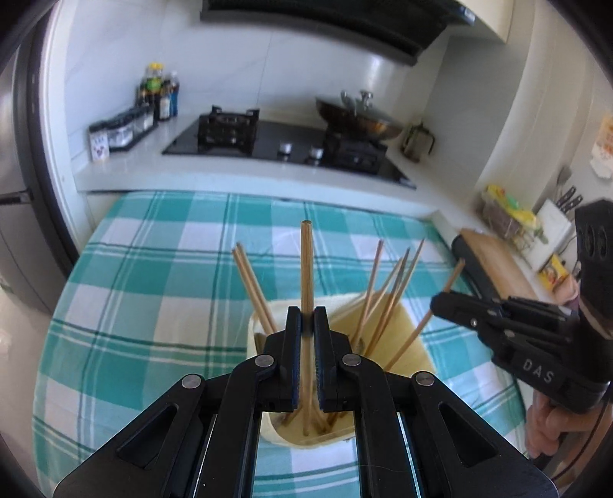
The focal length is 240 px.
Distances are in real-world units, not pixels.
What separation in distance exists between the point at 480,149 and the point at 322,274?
2.517ft

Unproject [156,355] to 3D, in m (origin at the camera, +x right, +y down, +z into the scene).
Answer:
(-0.188, 0.129, 0.237)

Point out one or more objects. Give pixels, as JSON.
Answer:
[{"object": "hob", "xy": [291, 142]}]

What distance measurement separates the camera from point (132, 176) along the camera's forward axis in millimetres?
418

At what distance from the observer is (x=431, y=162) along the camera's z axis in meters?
0.889

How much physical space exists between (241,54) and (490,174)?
1.054 meters

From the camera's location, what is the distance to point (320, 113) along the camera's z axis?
66.7 centimetres

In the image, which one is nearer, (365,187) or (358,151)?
(365,187)

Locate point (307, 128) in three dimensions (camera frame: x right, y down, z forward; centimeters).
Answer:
(1.2, -50.5, 86.6)

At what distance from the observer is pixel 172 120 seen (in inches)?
28.01

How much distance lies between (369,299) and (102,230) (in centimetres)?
49.6

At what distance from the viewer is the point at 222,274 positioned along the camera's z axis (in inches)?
14.03

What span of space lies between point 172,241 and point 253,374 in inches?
14.97

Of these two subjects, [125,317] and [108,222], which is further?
[108,222]

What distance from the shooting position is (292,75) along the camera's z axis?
76.0 cm

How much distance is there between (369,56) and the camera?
713mm

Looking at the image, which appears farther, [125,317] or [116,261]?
[116,261]

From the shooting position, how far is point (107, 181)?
40.5cm
